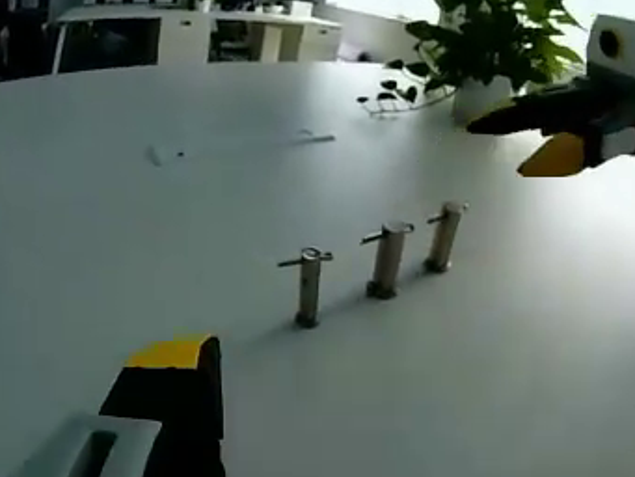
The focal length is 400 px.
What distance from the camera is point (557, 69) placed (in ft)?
2.476

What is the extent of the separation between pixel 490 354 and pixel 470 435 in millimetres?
78

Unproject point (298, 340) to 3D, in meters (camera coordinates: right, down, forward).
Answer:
(-0.016, 0.073, 0.282)

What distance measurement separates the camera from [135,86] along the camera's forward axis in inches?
30.17

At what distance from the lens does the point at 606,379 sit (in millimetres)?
241

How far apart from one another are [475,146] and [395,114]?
19.7cm

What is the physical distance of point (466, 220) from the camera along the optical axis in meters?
0.449

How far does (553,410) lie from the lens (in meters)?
0.225

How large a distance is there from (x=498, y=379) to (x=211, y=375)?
22.7 cm

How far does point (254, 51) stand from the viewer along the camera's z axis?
12.559 ft

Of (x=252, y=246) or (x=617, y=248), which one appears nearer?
(x=252, y=246)

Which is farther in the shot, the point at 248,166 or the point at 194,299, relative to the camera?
the point at 248,166

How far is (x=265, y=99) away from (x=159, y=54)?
7.781 feet

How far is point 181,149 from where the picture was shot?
0.525m

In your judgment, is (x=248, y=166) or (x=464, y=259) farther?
(x=248, y=166)

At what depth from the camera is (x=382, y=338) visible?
0.289 meters

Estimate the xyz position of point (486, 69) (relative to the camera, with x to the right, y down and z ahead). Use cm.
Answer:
(34.0, -34.8, 70.4)

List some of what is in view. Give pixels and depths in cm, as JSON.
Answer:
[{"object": "potted plant", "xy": [485, 43], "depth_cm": 72.0}]
